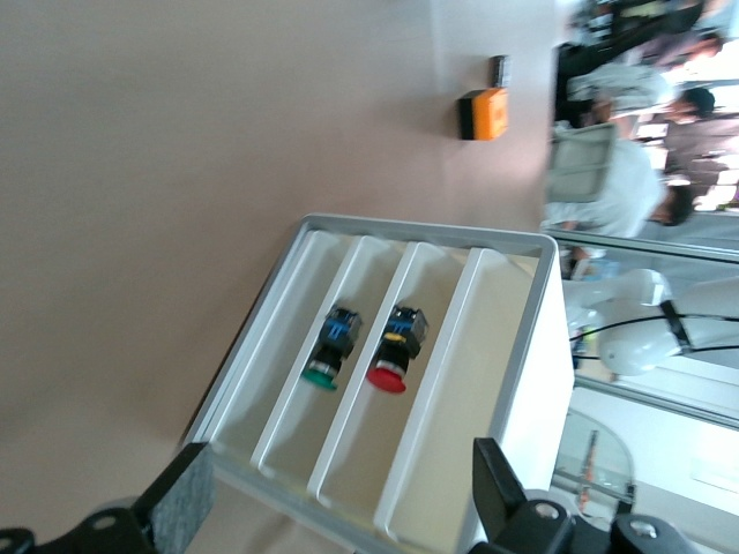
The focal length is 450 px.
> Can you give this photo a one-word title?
Sorting
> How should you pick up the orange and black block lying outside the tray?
Grip its opposite sides gently.
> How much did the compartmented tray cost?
I can't tell its price from a photo.
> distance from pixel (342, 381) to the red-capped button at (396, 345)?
Somewhere around 2.6 inches.
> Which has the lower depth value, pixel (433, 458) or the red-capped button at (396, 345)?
I'd say pixel (433, 458).
